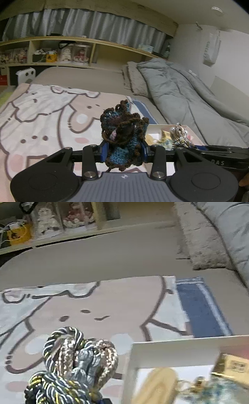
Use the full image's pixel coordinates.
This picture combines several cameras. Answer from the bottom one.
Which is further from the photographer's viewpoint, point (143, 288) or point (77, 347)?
point (143, 288)

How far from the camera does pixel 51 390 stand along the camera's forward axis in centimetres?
12.0

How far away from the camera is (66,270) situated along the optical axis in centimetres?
86.0

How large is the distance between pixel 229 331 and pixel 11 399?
40.8cm

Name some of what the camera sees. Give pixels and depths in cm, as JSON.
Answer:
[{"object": "shelf", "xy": [31, 220], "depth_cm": 130.3}, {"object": "white tray", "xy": [140, 353], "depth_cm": 39.3}]

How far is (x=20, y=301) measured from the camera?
2.232ft

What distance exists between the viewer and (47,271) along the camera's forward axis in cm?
88.9

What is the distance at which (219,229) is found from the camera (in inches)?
28.15

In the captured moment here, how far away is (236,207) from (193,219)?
0.186 m

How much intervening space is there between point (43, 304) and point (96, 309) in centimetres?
15.6

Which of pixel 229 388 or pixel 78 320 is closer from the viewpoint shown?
pixel 229 388

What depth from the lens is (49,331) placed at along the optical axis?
1.755 feet

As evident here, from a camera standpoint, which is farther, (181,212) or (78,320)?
(181,212)

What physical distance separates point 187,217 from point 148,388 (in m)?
0.703

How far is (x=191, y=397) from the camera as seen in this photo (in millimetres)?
320

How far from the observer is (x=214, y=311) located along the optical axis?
1.731 ft

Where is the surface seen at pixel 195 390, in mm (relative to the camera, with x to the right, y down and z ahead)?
(95, 108, 313)

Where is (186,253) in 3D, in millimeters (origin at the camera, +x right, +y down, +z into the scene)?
(215, -170, 871)
